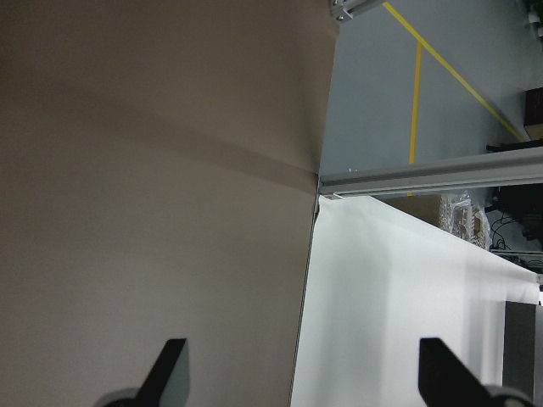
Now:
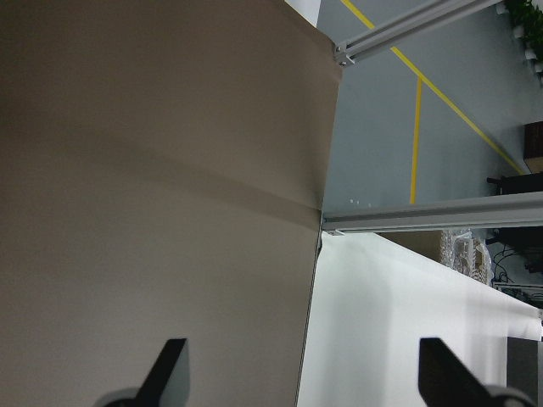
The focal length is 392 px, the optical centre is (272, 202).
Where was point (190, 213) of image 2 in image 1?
[179, 176]
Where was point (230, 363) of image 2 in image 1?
[226, 329]
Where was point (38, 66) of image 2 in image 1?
[6, 15]
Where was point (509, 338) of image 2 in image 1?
[507, 302]
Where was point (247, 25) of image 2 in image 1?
out of view
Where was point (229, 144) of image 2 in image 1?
[219, 103]
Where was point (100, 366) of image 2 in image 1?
[89, 334]
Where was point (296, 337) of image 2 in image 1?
[293, 302]
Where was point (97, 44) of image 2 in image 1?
out of view
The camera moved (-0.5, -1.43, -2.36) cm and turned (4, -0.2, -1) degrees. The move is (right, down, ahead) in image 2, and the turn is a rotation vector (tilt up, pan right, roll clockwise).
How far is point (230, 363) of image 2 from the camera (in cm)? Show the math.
In image 1: (226, 329)
Lens distortion: small
With the camera's turn undone = (226, 329) rotated by (-4, 0.2, 1) degrees = (224, 359)
Disparity in x = 224 − 230 = -6 px, too small to triangulate
Estimated depth ≈ 50.2 cm
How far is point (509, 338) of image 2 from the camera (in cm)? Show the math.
In image 1: (507, 302)
Lens distortion: small
With the camera's turn undone = (507, 302) rotated by (-4, 0.2, 1) degrees = (512, 336)
Disparity in x = 512 − 509 = 3 px, too small to triangulate
Estimated depth ≈ 122.8 cm
